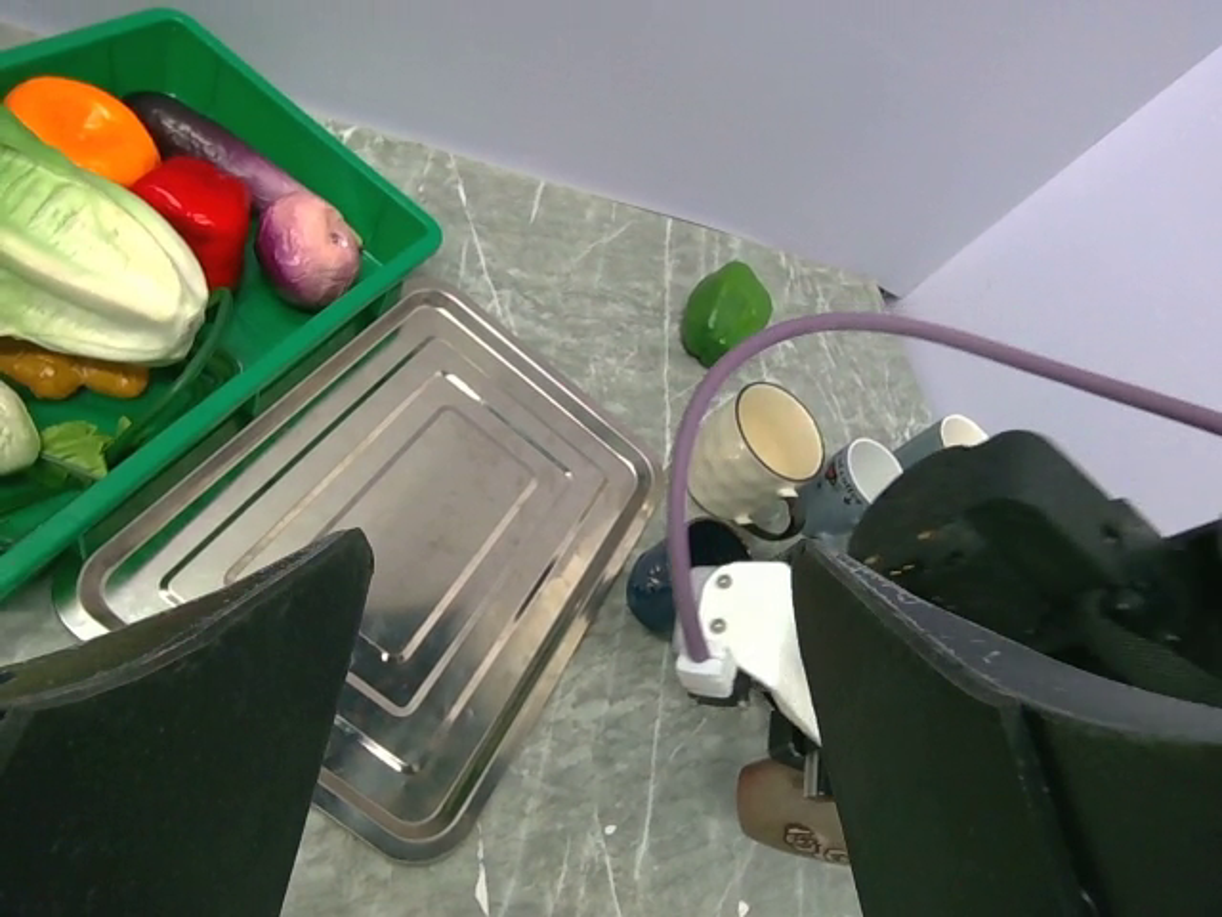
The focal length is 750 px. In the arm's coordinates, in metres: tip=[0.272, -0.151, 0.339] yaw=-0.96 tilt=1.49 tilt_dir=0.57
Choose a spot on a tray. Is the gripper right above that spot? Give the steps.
Tray: pixel (503, 501)
Spot straight below the gripper: (284, 801)
Offset right in the image: about 0.097 m
Offset up in the image: about 0.209 m
Image right, in the arm's axes = (cos(yaw), sin(yaw)) = (cos(-0.96), sin(-0.96)) = (0.574, -0.819)
Image up, in the arm's axes = (-sin(yaw), cos(yaw)) = (0.819, 0.574)
Move = offset right * image right + offset up * image up = 0.097 * (0.574, -0.819) + 0.209 * (0.819, 0.574) = (0.227, 0.041) m
New position = tip + move = (0.272, -0.151) + (0.227, 0.041) = (0.499, -0.110) m
Length of the move = sqrt(0.227^2 + 0.041^2) = 0.231 m
Lined up (within 0.02 m)? 0.231 >= 0.02, so no
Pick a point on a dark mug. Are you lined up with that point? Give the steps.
Dark mug: pixel (715, 545)
Spot straight below the gripper: (284, 801)
Offset right in the image: about 0.233 m
Offset up in the image: about 0.183 m
Image right, in the arm's axes = (cos(yaw), sin(yaw)) = (cos(-0.96), sin(-0.96)) = (0.574, -0.819)
Image up, in the arm's axes = (-sin(yaw), cos(yaw)) = (0.819, 0.574)
Move = offset right * image right + offset up * image up = 0.233 * (0.574, -0.819) + 0.183 * (0.819, 0.574) = (0.284, -0.086) m
New position = tip + move = (0.272, -0.151) + (0.284, -0.086) = (0.556, -0.237) m
Length of the move = sqrt(0.284^2 + (-0.086)^2) = 0.297 m
Lined up (within 0.02 m)? 0.297 >= 0.02, so no
